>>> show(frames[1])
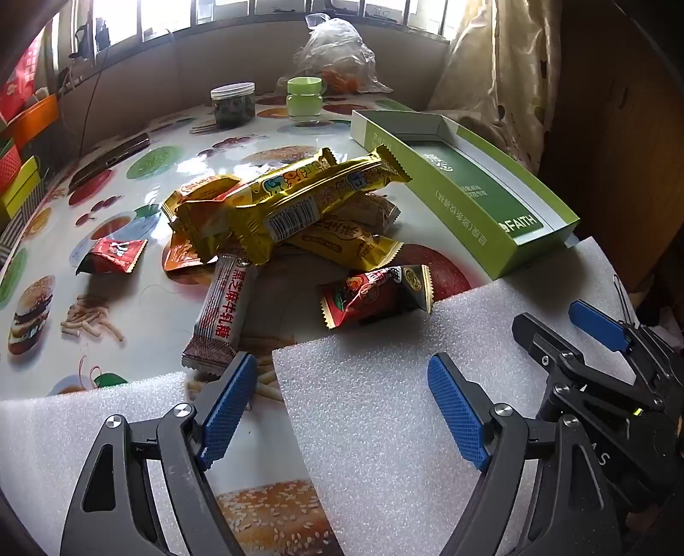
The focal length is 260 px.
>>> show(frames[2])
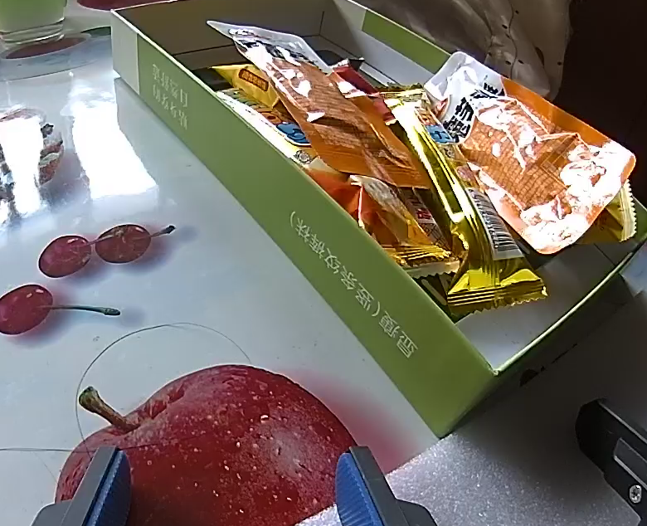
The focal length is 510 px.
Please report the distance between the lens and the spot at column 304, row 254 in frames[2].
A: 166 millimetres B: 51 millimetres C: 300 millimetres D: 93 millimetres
A

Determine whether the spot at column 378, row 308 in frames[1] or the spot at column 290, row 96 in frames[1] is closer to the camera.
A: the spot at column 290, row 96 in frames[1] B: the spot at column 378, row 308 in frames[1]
B

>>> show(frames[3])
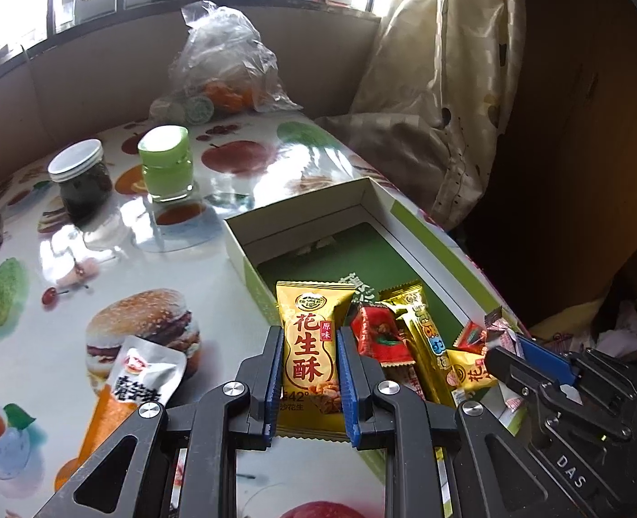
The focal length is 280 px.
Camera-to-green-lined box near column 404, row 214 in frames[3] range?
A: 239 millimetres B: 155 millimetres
A

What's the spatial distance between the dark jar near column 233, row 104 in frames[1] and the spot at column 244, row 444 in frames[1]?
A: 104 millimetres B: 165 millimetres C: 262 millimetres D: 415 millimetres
D

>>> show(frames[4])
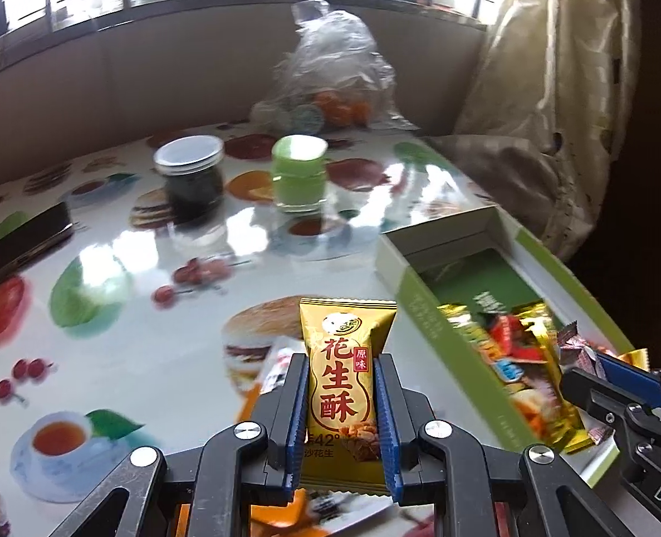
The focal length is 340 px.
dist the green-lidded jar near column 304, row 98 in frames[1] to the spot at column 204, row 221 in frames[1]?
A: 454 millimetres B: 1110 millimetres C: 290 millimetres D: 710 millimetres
C

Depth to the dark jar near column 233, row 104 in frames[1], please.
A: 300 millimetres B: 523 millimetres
A

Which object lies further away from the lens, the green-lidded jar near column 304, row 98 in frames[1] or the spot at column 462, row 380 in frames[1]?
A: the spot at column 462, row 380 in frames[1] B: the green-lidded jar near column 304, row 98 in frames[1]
B

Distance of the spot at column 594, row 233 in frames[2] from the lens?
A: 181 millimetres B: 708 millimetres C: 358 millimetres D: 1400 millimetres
A

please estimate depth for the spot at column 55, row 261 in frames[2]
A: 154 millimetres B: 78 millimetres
A

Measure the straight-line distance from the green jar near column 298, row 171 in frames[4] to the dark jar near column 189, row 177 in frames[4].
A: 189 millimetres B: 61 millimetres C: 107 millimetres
C

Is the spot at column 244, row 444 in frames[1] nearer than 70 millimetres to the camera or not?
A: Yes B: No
B

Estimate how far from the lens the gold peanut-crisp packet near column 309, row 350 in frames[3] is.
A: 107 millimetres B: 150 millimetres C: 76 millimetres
A

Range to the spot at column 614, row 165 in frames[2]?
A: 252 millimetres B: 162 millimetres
B

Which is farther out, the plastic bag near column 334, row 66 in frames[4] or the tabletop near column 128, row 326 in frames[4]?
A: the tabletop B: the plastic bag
B

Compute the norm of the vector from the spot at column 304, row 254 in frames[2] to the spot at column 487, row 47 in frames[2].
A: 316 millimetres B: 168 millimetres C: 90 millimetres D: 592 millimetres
D

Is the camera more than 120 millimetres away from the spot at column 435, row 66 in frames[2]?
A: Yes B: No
A

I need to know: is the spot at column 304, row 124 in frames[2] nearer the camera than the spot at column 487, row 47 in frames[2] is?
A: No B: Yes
B

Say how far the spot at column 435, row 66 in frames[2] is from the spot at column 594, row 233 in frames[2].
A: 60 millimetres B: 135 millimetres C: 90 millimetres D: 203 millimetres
B

